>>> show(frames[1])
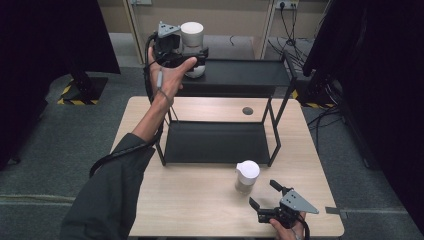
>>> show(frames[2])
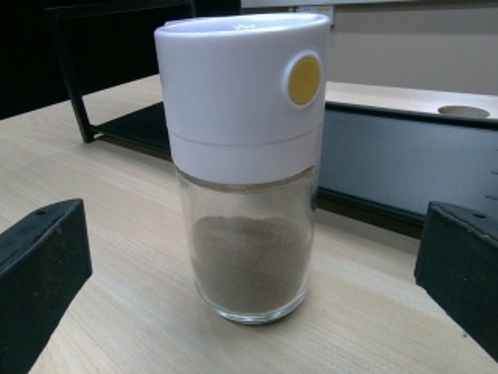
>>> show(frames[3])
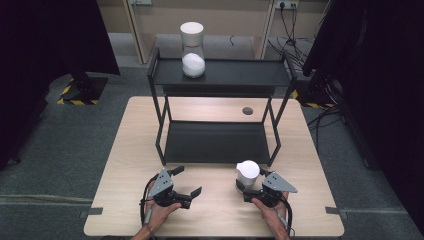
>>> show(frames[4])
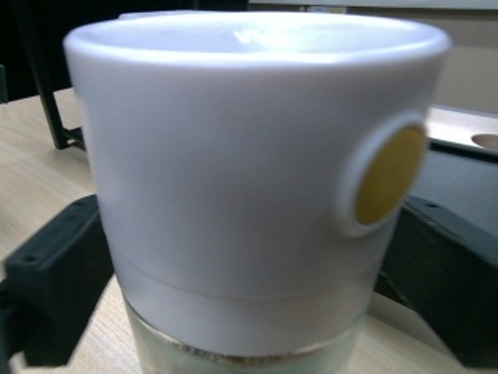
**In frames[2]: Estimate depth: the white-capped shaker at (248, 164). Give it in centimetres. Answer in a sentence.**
It's roughly 11.7 cm from the lens.

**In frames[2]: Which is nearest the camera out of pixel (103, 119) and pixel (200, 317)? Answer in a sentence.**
It's pixel (200, 317).

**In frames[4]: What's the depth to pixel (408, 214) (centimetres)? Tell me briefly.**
Around 8.3 cm.

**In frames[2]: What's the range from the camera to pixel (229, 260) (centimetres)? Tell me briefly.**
Close to 14.6 cm.

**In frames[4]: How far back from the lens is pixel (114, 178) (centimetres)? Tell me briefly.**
Estimated at 4.4 cm.

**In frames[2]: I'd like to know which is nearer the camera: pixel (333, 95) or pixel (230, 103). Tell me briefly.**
Pixel (230, 103).

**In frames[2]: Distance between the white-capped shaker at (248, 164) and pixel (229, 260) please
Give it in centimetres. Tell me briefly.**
~5.0 cm

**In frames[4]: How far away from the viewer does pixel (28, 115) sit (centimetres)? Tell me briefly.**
42.5 cm from the camera.

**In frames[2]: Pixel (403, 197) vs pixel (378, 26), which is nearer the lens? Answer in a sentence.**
Pixel (403, 197) is closer.

